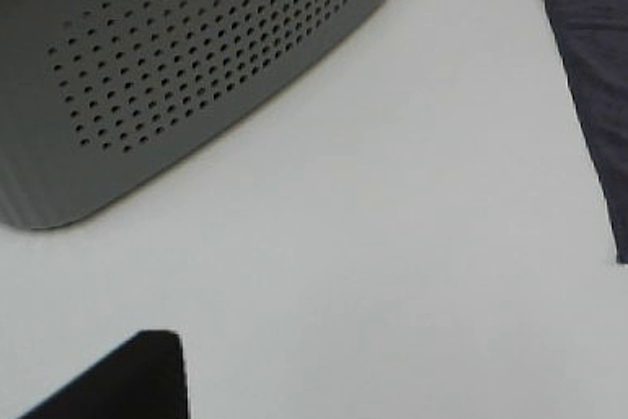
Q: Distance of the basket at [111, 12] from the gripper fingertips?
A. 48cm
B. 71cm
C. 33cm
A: C
